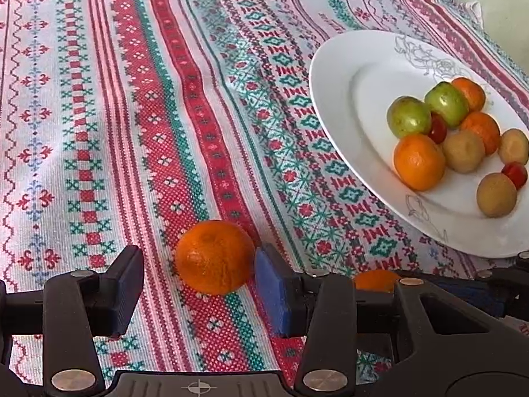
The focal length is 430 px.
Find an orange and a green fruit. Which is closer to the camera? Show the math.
Orange: at (214, 256), depth ≈ 16.6 cm
Green fruit: at (408, 116), depth ≈ 23.9 cm
Depths: 16.6 < 23.9
Answer: orange
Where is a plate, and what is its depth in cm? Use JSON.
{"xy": [364, 69], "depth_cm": 29.6}
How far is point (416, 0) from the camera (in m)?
0.415
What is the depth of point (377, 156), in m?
0.240
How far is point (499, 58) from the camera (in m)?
0.365
